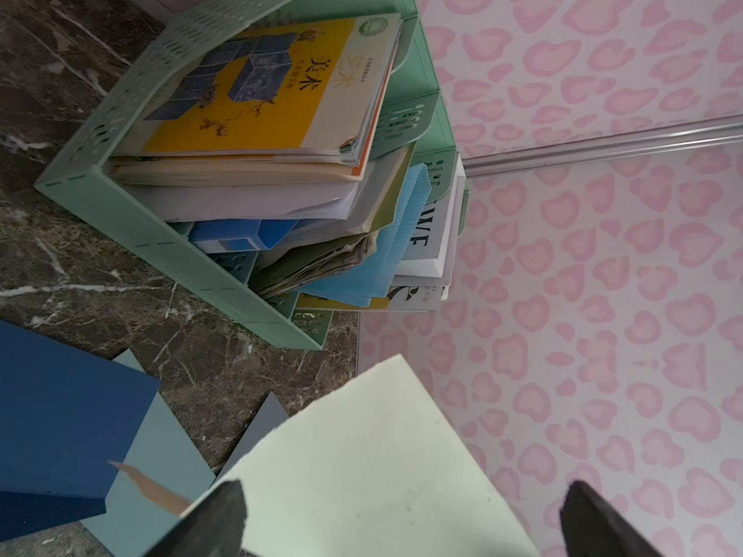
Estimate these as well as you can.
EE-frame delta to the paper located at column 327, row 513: left by 3.0 cm; down by 4.7 cm; forward by 2.8 cm
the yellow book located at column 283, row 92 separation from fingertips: 34.0 cm
